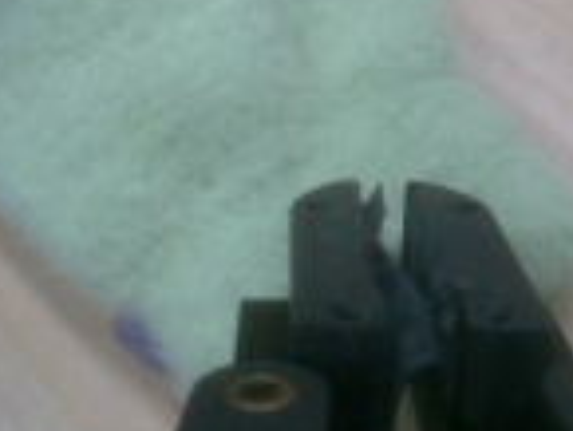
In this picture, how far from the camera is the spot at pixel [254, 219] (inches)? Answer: 4.3 inches
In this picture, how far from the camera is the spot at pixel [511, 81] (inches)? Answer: 5.6 inches
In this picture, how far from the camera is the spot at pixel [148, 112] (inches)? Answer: 5.0 inches
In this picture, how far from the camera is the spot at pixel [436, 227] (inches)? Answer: 3.4 inches
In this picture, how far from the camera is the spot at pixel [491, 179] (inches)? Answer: 4.4 inches
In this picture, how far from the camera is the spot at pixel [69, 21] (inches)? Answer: 5.4 inches
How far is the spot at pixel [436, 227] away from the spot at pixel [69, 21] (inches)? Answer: 3.1 inches
